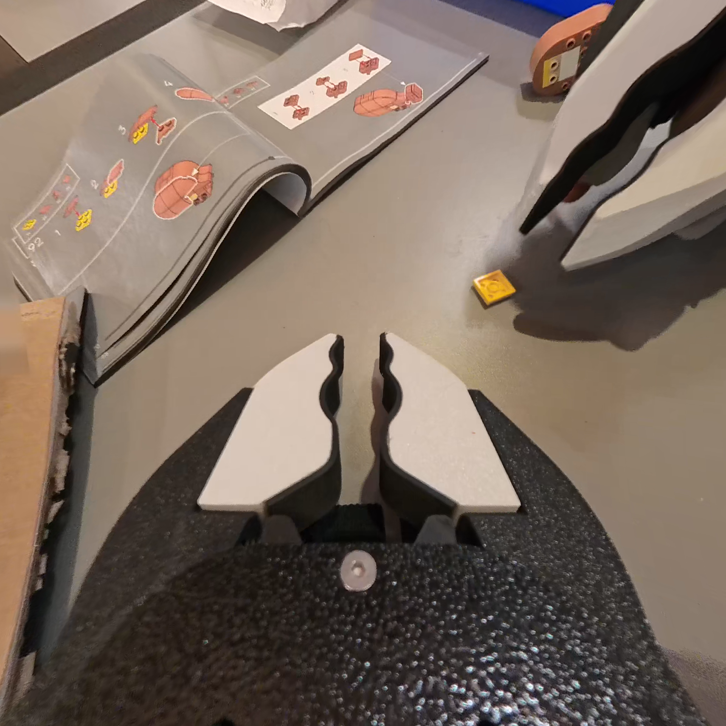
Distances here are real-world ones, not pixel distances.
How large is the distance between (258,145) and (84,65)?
0.781 feet

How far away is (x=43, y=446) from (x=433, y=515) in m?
0.189

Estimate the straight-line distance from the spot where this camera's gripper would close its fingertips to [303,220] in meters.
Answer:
0.100

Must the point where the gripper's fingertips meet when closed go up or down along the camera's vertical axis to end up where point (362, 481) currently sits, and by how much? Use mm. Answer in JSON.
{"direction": "down", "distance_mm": 66}

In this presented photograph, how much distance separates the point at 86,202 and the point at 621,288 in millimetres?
314

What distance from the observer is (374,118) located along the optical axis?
0.212 metres

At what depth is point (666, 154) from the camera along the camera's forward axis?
0.099 meters

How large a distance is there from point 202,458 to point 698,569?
0.192 meters

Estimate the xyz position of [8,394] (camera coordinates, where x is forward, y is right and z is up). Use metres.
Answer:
(0.159, -0.185, -0.016)

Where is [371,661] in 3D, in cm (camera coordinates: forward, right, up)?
(4.0, 0.1, -3.9)

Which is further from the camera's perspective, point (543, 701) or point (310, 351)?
point (310, 351)

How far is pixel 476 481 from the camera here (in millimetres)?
67

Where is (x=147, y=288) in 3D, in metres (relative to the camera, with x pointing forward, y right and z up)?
(0.167, -0.118, 0.041)

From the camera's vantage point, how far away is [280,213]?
194 mm

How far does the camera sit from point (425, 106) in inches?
8.37

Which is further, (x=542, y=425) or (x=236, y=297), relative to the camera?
(x=236, y=297)

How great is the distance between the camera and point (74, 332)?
0.154 metres

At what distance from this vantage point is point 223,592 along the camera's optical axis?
0.046m

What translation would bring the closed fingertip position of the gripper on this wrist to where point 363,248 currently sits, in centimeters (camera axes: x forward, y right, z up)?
(3.9, 0.1, 5.7)

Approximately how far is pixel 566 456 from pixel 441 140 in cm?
20.9

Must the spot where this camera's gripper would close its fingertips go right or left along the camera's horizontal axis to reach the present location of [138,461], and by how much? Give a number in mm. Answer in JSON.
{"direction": "left", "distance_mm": 110}

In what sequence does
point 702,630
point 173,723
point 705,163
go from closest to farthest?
point 173,723
point 705,163
point 702,630

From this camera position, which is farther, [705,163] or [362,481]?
[362,481]

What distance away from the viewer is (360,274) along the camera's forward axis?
0.581ft

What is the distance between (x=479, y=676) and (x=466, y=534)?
0.078 ft

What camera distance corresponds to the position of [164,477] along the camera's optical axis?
6.7 centimetres

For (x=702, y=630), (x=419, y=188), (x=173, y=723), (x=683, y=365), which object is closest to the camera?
(x=173, y=723)
